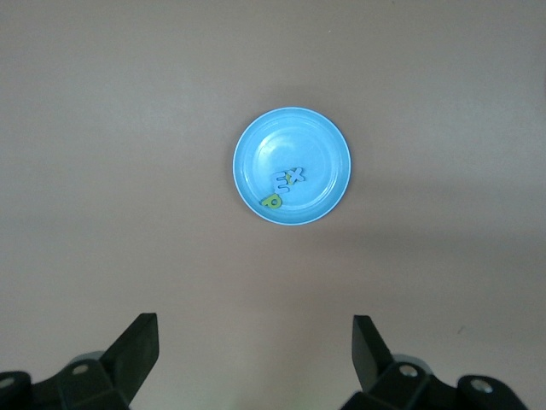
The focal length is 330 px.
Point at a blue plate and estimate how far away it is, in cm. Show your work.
Location: (291, 158)
Opposite edges: (291, 107), (291, 225)
Apparent span = 225 - 107 = 118 px
Physical span ≈ 20.1 cm
Depth = focal length · physical span / apparent span = 330 · 20.1 / 118 = 56.2 cm
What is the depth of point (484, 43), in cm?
54.4
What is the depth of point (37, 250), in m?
0.623
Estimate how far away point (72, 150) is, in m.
0.589
